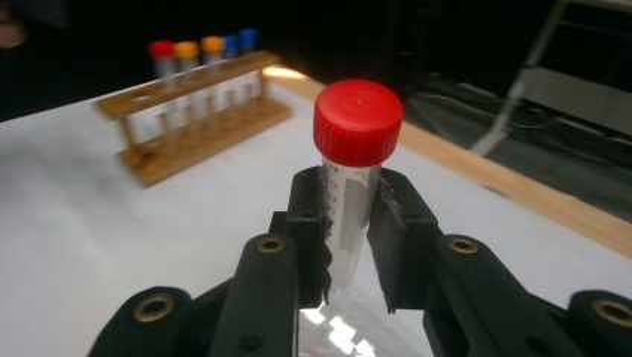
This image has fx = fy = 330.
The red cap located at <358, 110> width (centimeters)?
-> 1.7 centimeters.
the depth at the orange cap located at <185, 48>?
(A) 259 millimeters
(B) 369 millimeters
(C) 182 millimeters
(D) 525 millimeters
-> B
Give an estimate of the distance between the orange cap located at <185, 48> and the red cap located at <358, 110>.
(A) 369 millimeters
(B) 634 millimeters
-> A
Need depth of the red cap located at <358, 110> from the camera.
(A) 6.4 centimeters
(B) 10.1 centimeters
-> A
